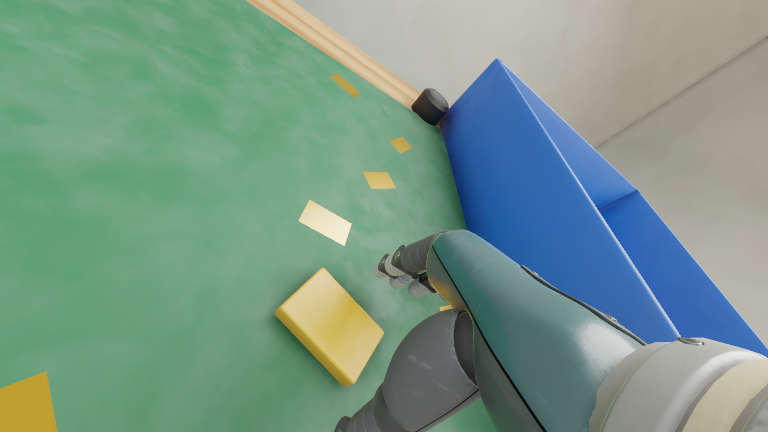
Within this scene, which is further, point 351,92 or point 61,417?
point 351,92

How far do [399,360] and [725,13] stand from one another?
368.5 centimetres

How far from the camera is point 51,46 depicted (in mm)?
195

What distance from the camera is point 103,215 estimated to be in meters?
0.160

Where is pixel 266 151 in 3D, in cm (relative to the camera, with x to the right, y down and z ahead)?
(-10.9, -6.0, 25.7)

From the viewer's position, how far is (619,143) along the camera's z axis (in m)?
2.906

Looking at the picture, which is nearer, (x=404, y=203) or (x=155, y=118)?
(x=155, y=118)

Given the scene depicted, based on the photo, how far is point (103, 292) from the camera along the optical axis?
0.469ft

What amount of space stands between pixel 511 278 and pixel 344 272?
164mm

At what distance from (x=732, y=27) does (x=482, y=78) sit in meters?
3.356

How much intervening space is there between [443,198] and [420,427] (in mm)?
331

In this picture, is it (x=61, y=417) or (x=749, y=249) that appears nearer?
(x=61, y=417)

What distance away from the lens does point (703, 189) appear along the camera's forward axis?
2.255m

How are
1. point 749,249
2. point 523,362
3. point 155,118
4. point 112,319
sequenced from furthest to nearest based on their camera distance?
point 749,249 → point 155,118 → point 112,319 → point 523,362

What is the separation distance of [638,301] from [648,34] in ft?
10.447

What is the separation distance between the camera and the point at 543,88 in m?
2.560

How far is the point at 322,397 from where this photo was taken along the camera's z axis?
17.6 cm

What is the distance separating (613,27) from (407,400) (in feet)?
10.401

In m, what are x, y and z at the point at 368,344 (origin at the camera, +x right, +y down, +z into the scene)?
(-0.011, 0.093, 0.199)

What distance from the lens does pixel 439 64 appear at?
7.799 ft

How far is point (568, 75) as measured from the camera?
2.471 m

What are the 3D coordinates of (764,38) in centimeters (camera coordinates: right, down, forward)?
(312.0, -145.5, 226.4)

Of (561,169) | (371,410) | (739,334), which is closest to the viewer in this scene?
(371,410)
